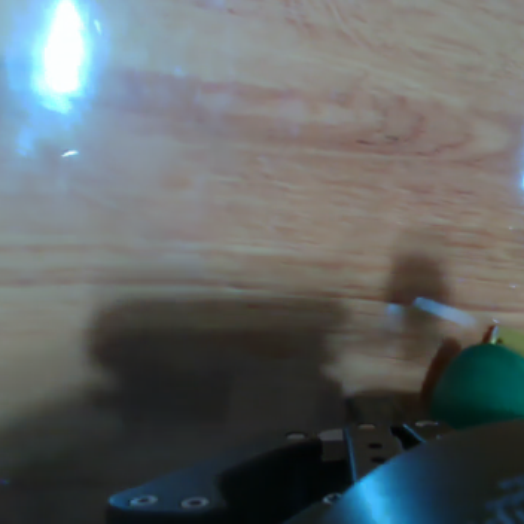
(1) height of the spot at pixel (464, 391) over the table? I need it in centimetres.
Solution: approx. 2.5 centimetres
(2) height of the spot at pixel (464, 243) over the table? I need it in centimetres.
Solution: approx. 0.0 centimetres
